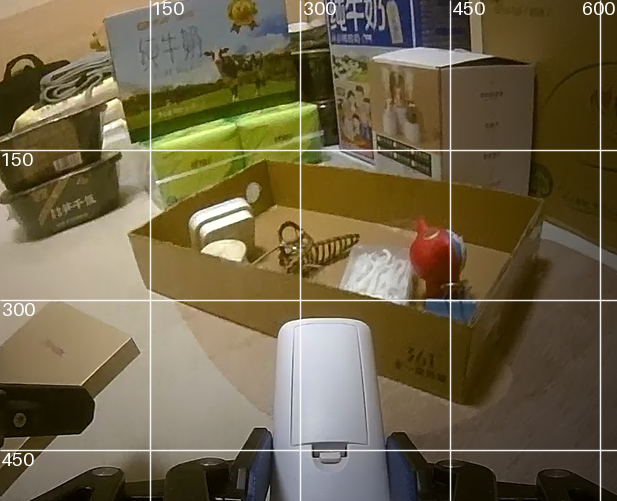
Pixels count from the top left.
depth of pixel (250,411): 30.5 cm
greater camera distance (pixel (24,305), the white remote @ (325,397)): pixel (24,305)
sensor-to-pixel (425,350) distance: 28.3 cm
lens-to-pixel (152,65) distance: 63.1 cm
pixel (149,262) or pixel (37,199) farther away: pixel (37,199)
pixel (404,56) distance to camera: 47.8 cm
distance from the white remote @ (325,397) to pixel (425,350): 16.1 cm
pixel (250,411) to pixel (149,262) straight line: 19.8 cm
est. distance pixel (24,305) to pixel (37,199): 21.7 cm
